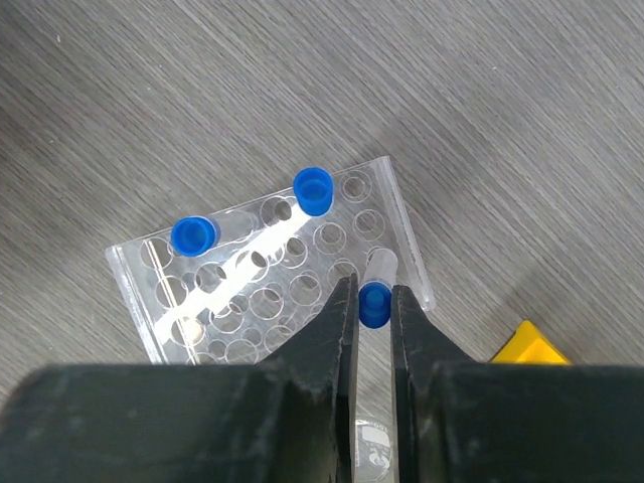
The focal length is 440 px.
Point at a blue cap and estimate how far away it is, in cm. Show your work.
Location: (312, 181)
Endpoints: (313, 167), (313, 215)
Apparent size = 215 - 167 = 48 px
Real size ≈ 1.6 cm
Distance from the camera = focal length * real size / apparent size = 440 * 1.6 / 48 = 14.7 cm
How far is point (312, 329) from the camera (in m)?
0.100
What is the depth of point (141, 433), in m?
0.030
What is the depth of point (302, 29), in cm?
22.1
